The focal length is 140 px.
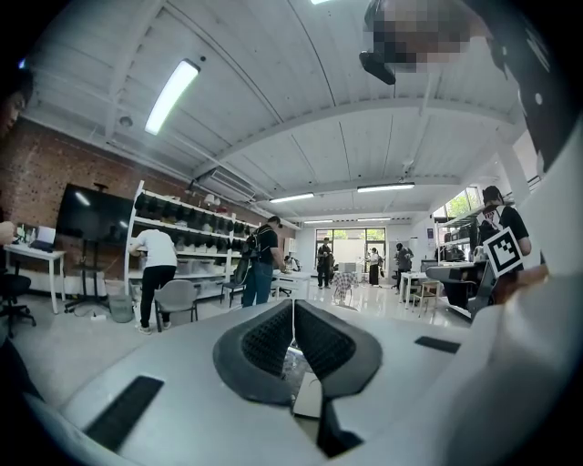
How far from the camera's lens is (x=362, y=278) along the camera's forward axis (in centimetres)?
503.5

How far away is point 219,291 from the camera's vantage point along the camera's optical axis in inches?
103.59

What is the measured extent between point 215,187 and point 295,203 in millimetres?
2561

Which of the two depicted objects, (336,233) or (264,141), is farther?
(336,233)

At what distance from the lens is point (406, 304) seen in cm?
232.3

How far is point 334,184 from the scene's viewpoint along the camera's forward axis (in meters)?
3.16

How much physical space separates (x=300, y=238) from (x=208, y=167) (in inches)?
156.93

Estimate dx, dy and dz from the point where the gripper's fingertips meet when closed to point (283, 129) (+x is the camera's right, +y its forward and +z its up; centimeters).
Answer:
(-11.8, 145.6, 141.3)

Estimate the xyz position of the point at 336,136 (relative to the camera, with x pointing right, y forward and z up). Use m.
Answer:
(0.677, 1.798, 1.461)

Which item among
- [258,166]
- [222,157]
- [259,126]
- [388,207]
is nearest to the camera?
[259,126]

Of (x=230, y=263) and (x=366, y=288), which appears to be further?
(x=366, y=288)

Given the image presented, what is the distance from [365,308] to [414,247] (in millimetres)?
3852

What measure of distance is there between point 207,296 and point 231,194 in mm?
2488

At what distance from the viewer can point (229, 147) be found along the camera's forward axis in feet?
6.83

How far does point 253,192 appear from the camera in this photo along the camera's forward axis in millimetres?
3484

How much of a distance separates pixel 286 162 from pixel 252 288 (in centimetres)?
239.7

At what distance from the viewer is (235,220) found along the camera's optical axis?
10.185 ft

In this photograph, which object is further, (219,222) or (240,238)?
(240,238)

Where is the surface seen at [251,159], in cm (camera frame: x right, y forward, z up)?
(-79.1, 246.8, 143.7)

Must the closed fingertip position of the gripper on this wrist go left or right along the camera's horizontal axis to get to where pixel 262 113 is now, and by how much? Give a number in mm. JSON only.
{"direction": "left", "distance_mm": 393}

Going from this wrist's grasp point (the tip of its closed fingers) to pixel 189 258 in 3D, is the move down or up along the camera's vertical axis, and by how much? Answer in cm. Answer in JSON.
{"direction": "down", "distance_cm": 42.8}

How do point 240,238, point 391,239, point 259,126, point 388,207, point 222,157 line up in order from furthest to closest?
point 391,239
point 388,207
point 240,238
point 222,157
point 259,126

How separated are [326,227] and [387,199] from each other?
2.36 m

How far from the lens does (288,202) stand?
4554 millimetres

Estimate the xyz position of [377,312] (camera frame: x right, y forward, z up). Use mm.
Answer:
(1818, 2411, -1711)

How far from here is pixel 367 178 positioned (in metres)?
2.80

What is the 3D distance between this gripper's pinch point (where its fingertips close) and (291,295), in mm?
3680
